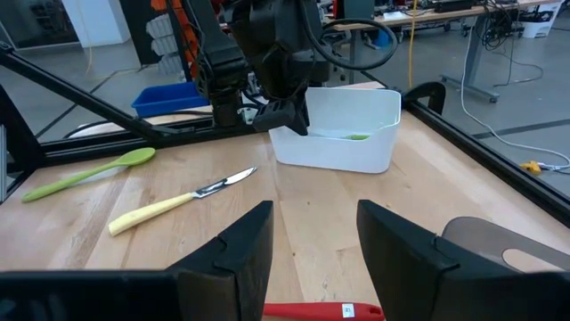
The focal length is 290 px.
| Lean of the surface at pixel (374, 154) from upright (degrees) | 6 degrees |
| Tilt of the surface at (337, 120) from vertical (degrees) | 8 degrees |
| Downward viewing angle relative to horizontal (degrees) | 32 degrees |
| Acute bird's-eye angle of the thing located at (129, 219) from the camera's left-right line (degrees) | 28 degrees |
